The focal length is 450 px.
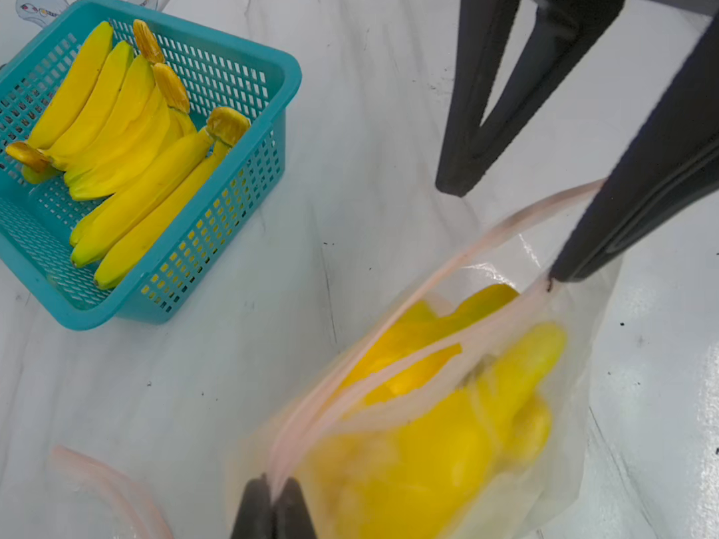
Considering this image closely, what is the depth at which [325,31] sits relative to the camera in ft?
1.71

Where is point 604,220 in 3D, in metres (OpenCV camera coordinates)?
(0.055, -0.011, 0.118)

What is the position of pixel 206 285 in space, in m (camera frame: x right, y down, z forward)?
(-0.142, 0.014, 0.393)

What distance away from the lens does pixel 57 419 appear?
1.159ft

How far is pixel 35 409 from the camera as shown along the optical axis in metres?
0.36

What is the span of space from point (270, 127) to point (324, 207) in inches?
4.08

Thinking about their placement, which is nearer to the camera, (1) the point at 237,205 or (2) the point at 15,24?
(1) the point at 237,205

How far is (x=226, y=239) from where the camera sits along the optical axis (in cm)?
39.3

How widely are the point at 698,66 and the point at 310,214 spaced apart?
0.33 metres

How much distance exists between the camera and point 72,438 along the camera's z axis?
1.127ft

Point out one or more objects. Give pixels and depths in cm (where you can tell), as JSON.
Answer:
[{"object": "teal basket", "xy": [291, 71], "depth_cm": 34.8}, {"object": "yellow banana", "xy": [435, 451]}]

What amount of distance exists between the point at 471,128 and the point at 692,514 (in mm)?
268

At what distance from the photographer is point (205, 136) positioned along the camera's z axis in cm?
36.2

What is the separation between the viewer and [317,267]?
388mm

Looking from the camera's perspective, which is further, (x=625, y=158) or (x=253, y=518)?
(x=625, y=158)

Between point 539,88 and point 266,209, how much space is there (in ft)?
0.98

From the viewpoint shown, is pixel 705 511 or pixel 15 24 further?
pixel 15 24

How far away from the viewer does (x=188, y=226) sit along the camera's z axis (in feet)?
0.97
